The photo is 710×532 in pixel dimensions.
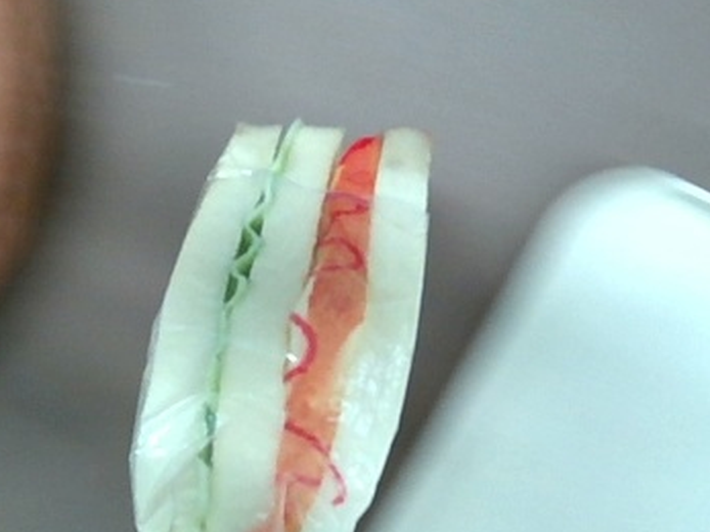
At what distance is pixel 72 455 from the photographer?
0.32 metres

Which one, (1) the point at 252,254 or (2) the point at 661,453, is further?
(2) the point at 661,453

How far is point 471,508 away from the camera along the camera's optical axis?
1.027 feet

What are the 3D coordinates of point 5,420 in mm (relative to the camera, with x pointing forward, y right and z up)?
(314, -144, -64)

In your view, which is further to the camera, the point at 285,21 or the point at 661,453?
the point at 661,453

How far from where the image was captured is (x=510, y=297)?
11.76 inches

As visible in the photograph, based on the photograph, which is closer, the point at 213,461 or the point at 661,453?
the point at 213,461

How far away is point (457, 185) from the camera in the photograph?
292mm

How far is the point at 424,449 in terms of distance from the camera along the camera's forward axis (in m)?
0.31

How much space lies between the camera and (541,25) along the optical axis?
0.921 feet

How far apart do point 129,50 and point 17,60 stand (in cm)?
4.9

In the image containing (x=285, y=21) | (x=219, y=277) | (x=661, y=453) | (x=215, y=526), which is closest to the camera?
(x=215, y=526)

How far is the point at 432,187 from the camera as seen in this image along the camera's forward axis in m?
0.29

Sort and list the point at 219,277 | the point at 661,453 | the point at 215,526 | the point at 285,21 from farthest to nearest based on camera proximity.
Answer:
1. the point at 661,453
2. the point at 285,21
3. the point at 219,277
4. the point at 215,526

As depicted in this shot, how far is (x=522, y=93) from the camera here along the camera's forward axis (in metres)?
0.28

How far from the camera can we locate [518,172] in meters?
0.29

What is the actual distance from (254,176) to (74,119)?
0.506 ft

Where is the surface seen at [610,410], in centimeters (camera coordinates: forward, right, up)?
(30.4, 9.7, -5.5)

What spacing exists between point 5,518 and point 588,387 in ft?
0.81

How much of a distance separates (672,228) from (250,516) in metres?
0.21

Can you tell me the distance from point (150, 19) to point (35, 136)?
0.06 metres

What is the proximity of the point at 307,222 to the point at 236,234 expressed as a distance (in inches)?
0.55

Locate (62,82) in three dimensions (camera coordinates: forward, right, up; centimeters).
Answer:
(28.5, -10.5, 6.6)
